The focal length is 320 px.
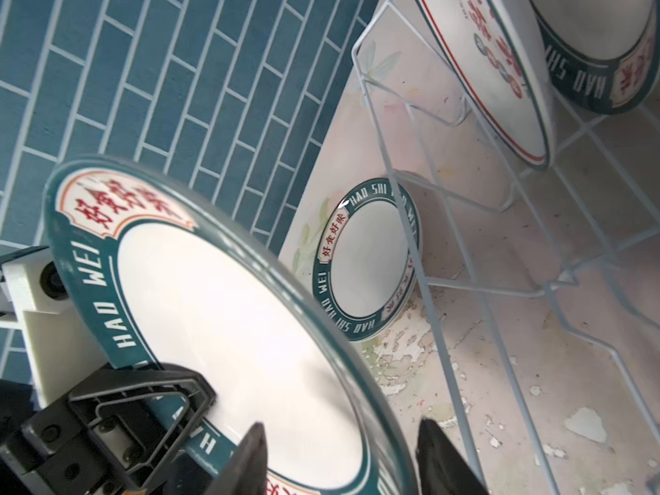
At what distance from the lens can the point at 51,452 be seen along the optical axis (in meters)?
0.15

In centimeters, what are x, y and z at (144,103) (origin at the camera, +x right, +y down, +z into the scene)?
(-27.1, -19.7, 48.3)

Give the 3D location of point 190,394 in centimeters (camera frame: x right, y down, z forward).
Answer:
(-6.6, 6.6, 15.3)

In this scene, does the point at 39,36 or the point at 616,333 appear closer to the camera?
the point at 616,333

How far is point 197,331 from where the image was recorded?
0.14m

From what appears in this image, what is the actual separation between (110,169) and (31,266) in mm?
112

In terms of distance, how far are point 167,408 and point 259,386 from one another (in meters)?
0.07

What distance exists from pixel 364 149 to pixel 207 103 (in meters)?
0.27

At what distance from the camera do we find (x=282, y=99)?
574mm

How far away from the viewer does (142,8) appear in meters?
0.45

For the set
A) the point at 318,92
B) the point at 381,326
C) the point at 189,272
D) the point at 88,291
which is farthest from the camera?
the point at 318,92

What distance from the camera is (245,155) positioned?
57.3 cm

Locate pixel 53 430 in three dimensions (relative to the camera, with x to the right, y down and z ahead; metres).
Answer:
(-0.132, 0.082, 0.155)

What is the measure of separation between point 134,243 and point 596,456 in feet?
0.89

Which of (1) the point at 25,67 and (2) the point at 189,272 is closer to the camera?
(2) the point at 189,272

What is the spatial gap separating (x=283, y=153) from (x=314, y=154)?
0.06 m

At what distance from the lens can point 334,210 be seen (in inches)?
17.47

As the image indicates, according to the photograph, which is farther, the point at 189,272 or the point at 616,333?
the point at 616,333

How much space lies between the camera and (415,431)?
0.943 feet

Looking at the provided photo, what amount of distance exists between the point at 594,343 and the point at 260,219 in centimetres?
53.1

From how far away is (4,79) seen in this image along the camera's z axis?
410 millimetres

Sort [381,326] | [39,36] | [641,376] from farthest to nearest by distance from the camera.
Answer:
[39,36] > [381,326] > [641,376]

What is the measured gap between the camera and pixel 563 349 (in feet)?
0.70
